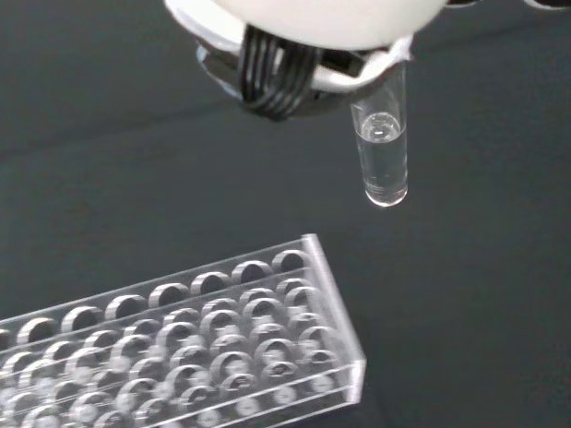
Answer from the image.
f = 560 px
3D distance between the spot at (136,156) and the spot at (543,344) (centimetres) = 33
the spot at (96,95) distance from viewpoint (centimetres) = 51
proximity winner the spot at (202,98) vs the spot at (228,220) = spot at (228,220)
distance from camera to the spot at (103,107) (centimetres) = 50
